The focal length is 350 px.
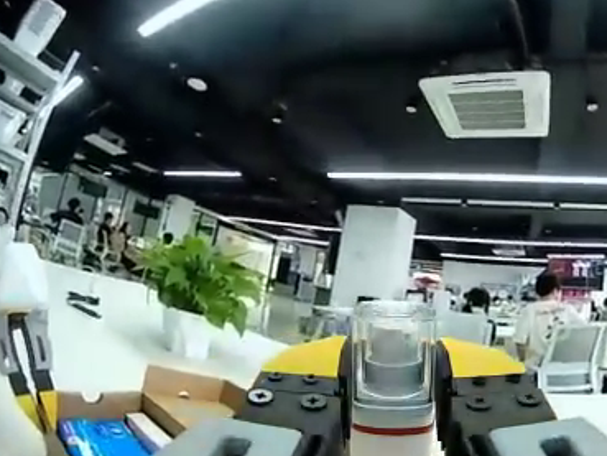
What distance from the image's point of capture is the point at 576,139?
8.249 feet

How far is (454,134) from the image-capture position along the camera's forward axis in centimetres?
279.4

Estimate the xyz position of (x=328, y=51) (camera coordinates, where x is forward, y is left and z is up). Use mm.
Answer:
(2549, -153, 1412)

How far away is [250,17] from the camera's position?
7.759ft

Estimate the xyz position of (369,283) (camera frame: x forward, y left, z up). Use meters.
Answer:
(4.991, -0.941, -0.829)

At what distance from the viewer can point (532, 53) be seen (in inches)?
72.80

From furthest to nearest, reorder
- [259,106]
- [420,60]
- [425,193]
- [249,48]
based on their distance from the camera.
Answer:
[425,193]
[259,106]
[249,48]
[420,60]

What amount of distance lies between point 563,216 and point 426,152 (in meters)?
2.55

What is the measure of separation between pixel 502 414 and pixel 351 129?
3696 millimetres

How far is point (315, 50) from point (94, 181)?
478.6cm

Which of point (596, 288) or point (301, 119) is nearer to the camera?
point (596, 288)

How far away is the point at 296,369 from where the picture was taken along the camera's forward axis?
91mm

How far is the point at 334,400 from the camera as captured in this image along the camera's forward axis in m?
0.07

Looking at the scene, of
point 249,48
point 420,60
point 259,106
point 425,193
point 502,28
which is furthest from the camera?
point 425,193

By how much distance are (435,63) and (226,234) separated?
402.6 centimetres

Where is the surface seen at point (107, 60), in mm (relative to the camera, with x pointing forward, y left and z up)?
(3286, 2442, 1809)

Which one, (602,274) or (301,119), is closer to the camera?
(602,274)

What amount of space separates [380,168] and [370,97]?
1425 millimetres

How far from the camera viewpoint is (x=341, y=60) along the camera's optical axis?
2.60 m

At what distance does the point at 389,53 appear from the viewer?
7.782ft

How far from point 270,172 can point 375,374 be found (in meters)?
5.14

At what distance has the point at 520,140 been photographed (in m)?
2.85
